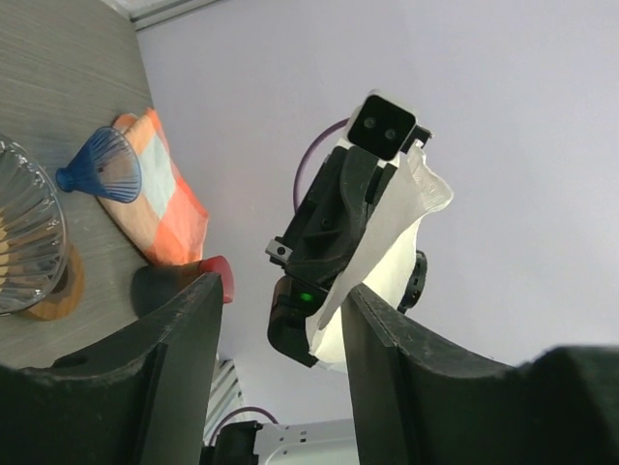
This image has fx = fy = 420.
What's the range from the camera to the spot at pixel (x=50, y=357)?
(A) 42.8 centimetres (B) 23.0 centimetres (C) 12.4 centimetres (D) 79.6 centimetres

A

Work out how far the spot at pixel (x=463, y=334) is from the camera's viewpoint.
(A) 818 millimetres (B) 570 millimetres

A

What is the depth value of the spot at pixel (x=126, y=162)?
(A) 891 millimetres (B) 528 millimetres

B

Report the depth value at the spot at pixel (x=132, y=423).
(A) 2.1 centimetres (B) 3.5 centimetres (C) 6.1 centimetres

C

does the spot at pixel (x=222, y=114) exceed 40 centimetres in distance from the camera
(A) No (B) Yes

B

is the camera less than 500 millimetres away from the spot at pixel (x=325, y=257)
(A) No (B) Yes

B

